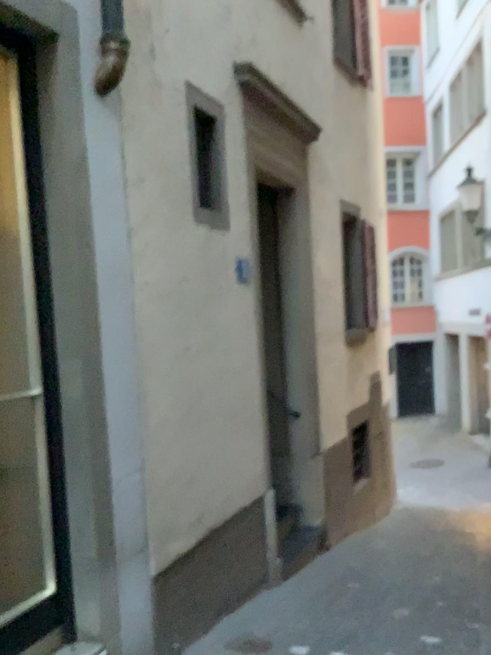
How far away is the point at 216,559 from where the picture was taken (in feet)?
13.8

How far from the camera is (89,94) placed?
3.18m

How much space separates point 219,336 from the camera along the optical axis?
4.37 metres

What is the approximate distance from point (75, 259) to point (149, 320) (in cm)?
57

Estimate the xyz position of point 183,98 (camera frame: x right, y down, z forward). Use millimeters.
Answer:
(-340, -1248, 4028)

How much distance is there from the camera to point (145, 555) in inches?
133

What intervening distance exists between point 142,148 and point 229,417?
1745mm

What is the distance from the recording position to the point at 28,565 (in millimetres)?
3301

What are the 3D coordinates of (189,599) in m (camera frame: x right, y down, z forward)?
(-0.30, 1.46, 3.85)

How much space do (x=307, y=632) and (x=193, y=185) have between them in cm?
257

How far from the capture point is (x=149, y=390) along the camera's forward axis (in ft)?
11.5

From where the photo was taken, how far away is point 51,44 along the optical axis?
3065 mm

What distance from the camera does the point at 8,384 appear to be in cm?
368

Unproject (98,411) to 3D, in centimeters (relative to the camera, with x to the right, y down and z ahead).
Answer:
(-64, 36, 317)

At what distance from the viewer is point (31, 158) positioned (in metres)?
3.05
